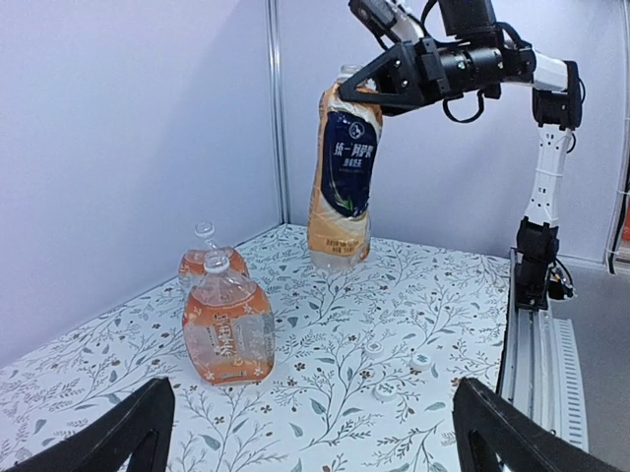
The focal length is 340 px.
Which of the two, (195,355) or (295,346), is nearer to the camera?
(195,355)

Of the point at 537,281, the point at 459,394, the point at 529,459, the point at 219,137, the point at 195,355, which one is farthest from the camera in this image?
the point at 219,137

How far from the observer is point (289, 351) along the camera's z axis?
0.501 m

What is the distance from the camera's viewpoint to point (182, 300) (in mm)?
654

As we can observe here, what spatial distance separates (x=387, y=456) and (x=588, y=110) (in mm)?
849

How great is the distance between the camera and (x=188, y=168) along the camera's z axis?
78.6 cm

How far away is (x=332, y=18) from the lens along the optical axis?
0.855 m

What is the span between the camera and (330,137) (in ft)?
1.015

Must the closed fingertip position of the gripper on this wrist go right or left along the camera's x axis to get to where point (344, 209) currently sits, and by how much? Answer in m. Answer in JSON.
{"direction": "right", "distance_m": 0.031}

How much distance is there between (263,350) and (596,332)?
22.63 inches

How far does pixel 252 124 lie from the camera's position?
963mm

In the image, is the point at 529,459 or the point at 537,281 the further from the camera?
the point at 537,281

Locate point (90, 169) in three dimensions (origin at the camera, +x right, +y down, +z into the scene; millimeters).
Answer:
(-443, -124, 562)

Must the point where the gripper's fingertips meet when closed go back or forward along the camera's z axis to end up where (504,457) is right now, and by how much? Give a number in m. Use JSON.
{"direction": "back", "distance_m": 0.034}

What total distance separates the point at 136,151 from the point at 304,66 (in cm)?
58.0

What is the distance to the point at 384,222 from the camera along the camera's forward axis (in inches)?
38.88

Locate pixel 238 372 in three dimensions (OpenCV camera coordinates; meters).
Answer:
(-0.099, 0.191, 0.421)

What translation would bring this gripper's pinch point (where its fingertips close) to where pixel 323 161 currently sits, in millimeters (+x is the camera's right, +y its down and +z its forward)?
(10, -119, 224)

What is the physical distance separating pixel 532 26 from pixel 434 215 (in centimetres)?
58.7

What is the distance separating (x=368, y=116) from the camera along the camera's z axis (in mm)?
309

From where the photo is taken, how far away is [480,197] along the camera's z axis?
813 millimetres

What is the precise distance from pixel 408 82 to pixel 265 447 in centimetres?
42.0

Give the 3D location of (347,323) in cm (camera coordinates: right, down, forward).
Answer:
(6.2, 15.9, 56.6)

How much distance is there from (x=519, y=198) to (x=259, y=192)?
0.756 meters

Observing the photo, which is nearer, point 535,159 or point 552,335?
point 552,335

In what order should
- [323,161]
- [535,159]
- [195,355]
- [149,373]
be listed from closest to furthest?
1. [323,161]
2. [195,355]
3. [149,373]
4. [535,159]

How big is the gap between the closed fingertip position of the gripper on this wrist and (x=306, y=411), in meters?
0.338
